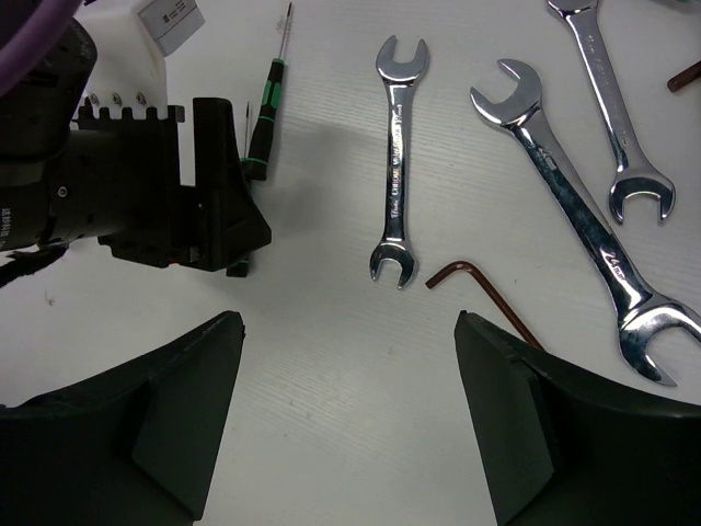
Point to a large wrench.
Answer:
[581,219]

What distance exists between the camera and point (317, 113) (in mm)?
337

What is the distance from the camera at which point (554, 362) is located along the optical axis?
0.095 metres

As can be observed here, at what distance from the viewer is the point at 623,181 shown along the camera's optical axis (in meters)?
0.259

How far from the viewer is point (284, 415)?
338 mm

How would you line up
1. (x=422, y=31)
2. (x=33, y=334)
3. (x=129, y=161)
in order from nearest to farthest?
(x=129, y=161), (x=422, y=31), (x=33, y=334)

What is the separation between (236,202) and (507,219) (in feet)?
0.581

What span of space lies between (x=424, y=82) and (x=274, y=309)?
20.4 centimetres

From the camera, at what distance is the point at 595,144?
0.267 meters

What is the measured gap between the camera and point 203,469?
0.364ft

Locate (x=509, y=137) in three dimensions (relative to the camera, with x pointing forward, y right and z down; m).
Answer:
(0.285, 0.108, -0.082)

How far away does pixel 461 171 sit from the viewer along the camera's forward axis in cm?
29.6

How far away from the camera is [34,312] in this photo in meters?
0.446

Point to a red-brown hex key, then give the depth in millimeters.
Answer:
(497,299), 282 millimeters

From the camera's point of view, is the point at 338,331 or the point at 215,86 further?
the point at 215,86

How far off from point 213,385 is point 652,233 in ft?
0.863

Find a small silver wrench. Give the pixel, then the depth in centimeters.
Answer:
[394,164], 31.0 centimeters

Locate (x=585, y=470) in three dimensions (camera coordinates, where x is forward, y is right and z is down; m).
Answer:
(0.066, 0.037, 0.032)

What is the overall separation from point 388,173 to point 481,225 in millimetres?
75

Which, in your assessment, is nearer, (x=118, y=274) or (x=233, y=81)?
(x=233, y=81)
